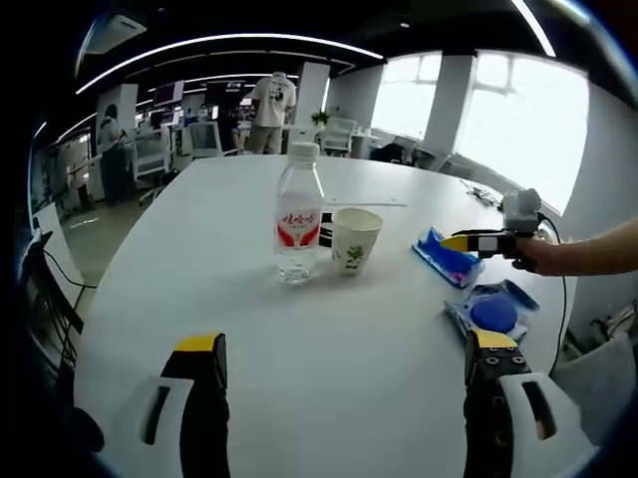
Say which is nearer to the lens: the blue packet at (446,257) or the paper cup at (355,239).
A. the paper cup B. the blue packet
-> A. the paper cup
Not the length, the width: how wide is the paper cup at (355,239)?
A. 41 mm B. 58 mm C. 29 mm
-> B. 58 mm
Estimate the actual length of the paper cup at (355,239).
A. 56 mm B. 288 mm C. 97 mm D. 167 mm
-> C. 97 mm
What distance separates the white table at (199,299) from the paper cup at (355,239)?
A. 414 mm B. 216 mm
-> B. 216 mm
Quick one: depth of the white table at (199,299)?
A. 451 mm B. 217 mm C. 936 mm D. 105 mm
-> B. 217 mm
